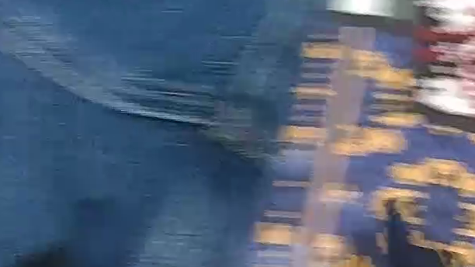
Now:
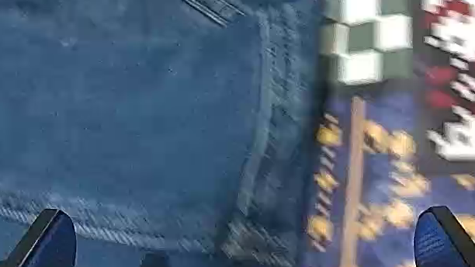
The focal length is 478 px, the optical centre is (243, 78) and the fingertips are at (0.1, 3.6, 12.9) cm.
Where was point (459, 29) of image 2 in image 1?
[447, 5]
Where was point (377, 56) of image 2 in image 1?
out of view
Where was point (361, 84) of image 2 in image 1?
[358, 16]
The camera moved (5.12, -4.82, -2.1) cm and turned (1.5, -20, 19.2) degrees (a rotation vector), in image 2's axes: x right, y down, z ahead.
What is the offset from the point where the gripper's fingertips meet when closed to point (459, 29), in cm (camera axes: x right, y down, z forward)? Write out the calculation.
Same point in image 1: (447, 5)
Lens distortion: large, but it has little effect on this depth
With the camera's turn undone = (447, 5) rotated by (-1.5, 20, -19.2) degrees = (637, -108)
Shift in x = 637 - 459 = 178 px
Pixels from centre = 637 - 243 = 394 px
Depth = (focal length * move right - pixels from centre * move ahead) / shift = (478 * 5.12 - 394 * (-2.1)) / 178 = (2447.36 - (-827.4)) / 178 = 3274.76 / 178 = 18.4 cm
Right of the camera: about 9.0 cm
Down from the camera: about -2.1 cm
From the fingertips = (right, down, depth) - fingertips = (9.0, -2.1, 18.4) - (0.1, 3.6, 12.9) = (8.9, -5.7, 5.5) cm
Between the fingers? no
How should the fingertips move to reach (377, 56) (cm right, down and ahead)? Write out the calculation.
Same point in image 1: out of view, so can't triangulate
Depth: about 18.9 cm
Right of the camera = (x - centre x) * depth / focal length = (377 - 243) * 18.9 / 478 = 5.3 cm
Down from the camera = (y - centre y) * depth / focal length = (56 - 78) * 18.9 / 478 = -0.9 cm
From the fingertips = (right, down, depth) - fingertips = (5.3, -0.9, 18.9) - (0.1, 3.6, 12.9) = (5.2, -4.5, 6.0) cm
Between the fingers? no
